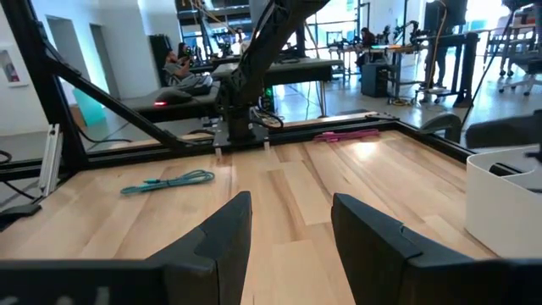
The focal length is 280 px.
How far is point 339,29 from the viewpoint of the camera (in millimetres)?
4624

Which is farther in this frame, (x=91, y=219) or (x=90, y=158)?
(x=90, y=158)

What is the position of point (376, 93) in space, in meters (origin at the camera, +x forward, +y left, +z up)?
(4.611, -1.816, 1.014)

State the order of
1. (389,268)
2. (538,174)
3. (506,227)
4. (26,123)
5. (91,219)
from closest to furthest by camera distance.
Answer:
(389,268) → (506,227) → (538,174) → (91,219) → (26,123)

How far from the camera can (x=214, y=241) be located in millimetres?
67

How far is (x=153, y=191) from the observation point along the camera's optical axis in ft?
1.553

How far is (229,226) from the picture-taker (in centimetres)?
7.5

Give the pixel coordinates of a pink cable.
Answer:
(347,134)

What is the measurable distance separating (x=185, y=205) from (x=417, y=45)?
15.578 feet

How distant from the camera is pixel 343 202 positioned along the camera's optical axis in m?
0.094

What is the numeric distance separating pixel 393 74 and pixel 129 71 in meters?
4.521

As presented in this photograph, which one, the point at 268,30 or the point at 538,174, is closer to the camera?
the point at 538,174

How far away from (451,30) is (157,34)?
4642mm

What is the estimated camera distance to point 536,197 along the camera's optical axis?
0.218 meters

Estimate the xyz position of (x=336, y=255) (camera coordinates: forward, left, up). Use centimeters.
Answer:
(29.5, -7.3, -11.0)

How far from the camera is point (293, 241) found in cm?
32.3

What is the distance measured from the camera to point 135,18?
462.9cm

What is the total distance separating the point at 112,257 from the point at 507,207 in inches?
16.47
